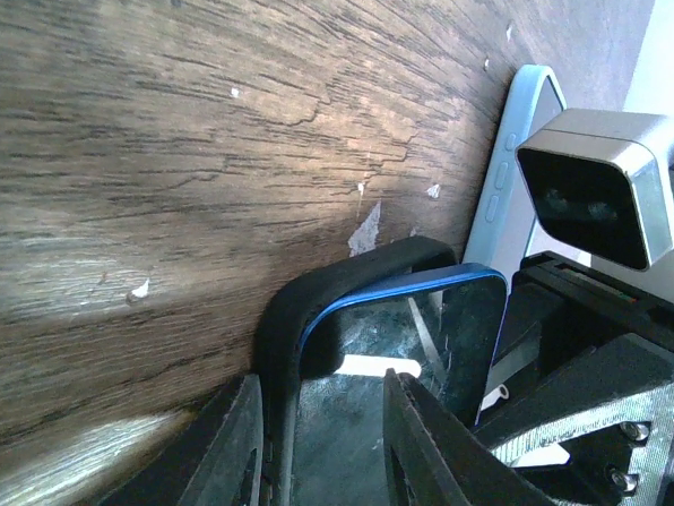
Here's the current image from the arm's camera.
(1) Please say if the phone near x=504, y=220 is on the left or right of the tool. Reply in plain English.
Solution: Aligning the TCP with the phone near x=504, y=220 requires a shift to the right.
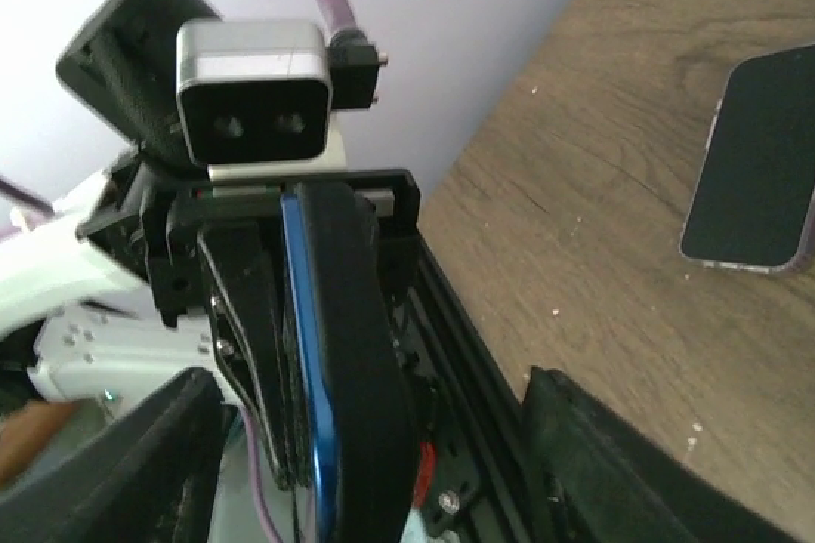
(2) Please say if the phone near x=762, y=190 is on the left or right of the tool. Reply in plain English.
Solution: Aligning the TCP with the phone near x=762, y=190 requires a shift to the right.
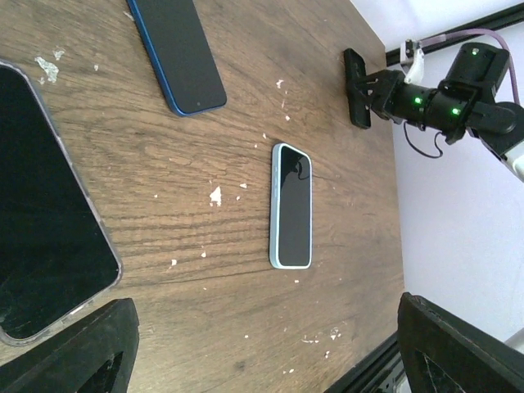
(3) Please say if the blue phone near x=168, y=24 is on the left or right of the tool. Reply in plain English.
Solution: Aligning the TCP with the blue phone near x=168, y=24 requires a shift to the left.
